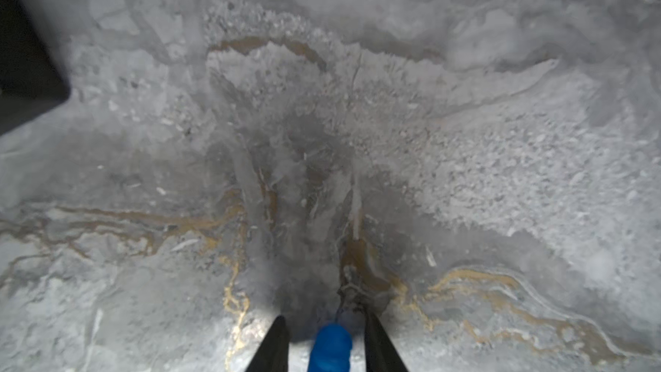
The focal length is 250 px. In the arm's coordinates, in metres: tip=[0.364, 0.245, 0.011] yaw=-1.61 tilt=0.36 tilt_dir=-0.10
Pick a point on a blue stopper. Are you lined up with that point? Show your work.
Blue stopper: pixel (327, 363)
Spot straight below the gripper: (331, 330)
Gap right in the picture ≈ -0.001 m
Gap up in the picture ≈ -0.004 m
Picture right, in the arm's axes = (cos(yaw), sin(yaw)) = (cos(-1.61), sin(-1.61)) = (-0.039, -0.999)
Picture up, in the arm's axes = (-sin(yaw), cos(yaw)) = (0.999, -0.039)
Move = gap right × picture right + gap up × picture up = -0.001 × (-0.039, -0.999) + (-0.004) × (0.999, -0.039) = (-0.004, 0.001) m
New position = tip + move = (0.364, 0.245) + (-0.004, 0.001) = (0.360, 0.246) m
Distance to move = √((-0.004)² + 0.001²) = 0.004 m
Lined up (within 0.02 m)? 0.004 < 0.02, so yes
